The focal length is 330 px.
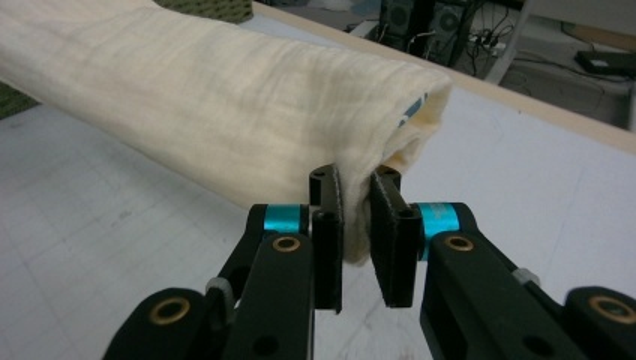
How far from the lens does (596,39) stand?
187.9cm

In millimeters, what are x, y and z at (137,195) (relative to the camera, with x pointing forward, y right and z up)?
(260, -145, -13)

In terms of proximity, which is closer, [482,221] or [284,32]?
[482,221]

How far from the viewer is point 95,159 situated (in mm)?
289

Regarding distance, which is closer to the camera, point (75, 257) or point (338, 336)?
point (338, 336)

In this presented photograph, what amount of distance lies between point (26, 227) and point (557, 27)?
2.739 metres

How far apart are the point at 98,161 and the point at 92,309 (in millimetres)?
144

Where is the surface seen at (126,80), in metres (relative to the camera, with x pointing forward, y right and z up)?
(0.161, -0.095, 0.049)

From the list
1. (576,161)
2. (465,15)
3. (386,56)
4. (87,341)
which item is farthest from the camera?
(465,15)

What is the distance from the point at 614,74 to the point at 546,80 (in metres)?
0.359

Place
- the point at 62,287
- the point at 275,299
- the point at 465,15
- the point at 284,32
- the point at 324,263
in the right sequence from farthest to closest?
the point at 465,15 → the point at 284,32 → the point at 62,287 → the point at 324,263 → the point at 275,299

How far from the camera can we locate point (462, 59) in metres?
1.792

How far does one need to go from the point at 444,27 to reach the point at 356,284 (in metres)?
1.629

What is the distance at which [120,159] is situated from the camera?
29.0 centimetres

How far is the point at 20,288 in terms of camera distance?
20.7cm

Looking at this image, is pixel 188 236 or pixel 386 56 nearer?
pixel 188 236

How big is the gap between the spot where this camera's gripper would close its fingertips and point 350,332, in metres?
0.114

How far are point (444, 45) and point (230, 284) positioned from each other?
176.7 cm

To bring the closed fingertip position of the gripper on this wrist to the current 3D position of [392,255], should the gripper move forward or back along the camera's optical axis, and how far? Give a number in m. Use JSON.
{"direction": "back", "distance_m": 0.036}

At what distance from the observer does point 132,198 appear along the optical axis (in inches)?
10.19

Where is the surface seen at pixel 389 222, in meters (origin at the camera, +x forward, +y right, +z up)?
(0.078, 0.017, -0.010)

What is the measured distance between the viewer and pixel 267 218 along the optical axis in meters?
0.080

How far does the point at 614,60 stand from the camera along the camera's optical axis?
1.678 metres

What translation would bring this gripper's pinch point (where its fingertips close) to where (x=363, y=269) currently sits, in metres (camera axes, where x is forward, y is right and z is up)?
(0.106, 0.022, -0.054)

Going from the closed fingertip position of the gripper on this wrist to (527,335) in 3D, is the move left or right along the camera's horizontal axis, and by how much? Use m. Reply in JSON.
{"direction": "right", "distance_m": 0.020}

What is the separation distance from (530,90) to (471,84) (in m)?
1.475

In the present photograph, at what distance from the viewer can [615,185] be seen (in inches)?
10.65
